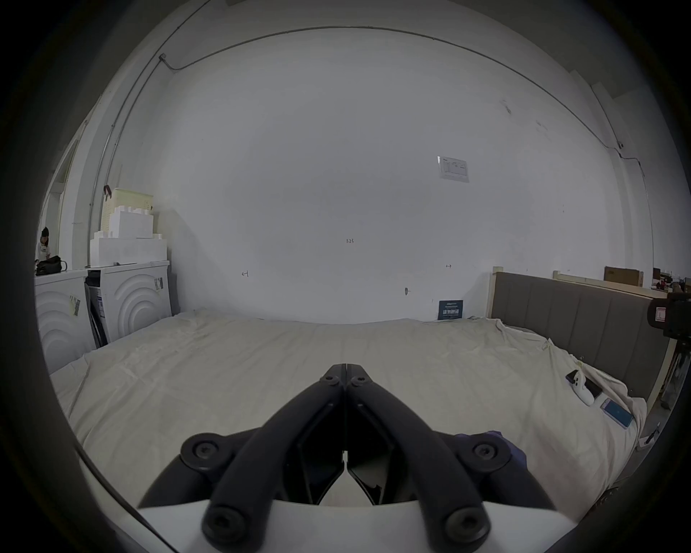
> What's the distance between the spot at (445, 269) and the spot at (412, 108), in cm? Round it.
That's roughly 113 centimeters.
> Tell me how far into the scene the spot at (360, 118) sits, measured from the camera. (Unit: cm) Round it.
105 centimeters, roughly.
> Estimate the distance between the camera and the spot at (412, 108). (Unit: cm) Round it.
I'd say 103 centimeters.
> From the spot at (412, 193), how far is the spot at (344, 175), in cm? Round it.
Looks like 42 centimeters.
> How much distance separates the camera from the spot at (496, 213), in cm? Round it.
I'd say 110 centimeters.
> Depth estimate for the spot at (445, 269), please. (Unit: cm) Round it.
About 115 centimeters.
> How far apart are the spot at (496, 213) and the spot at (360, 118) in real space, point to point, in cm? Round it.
Around 110 centimeters.
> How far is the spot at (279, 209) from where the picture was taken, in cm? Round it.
I'd estimate 112 centimeters.
